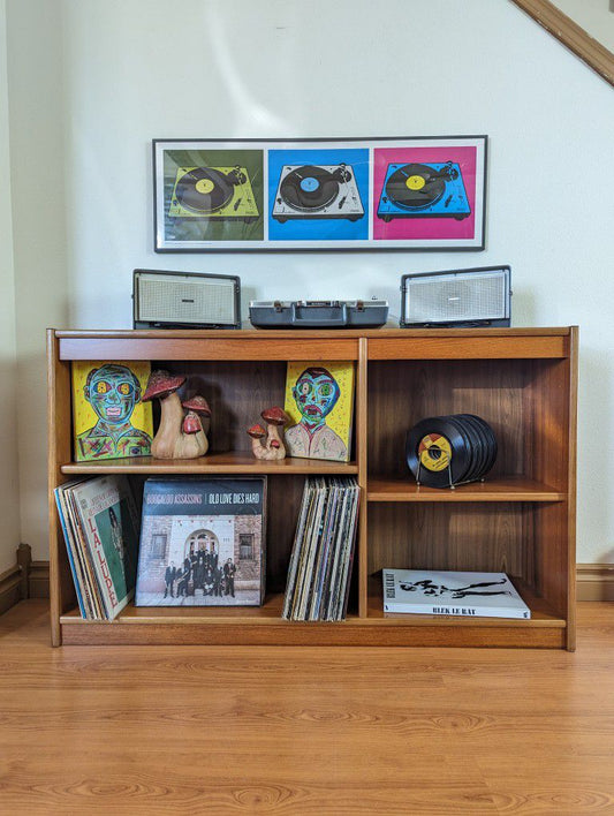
Edge to edge, the album cover with building at (202, 542) spans thirty-six centimetres.
The true length of the teak record stand, not its pixel size, is one hundred twenty-eight centimetres.
A ruler laid along the small mushroom figurine at (175, 420) would read about twenty-three centimetres.
The teak record stand appears at a camera distance of one hundred seventy-five centimetres.
The maximum extent of the white book is roughly thirty-four centimetres.
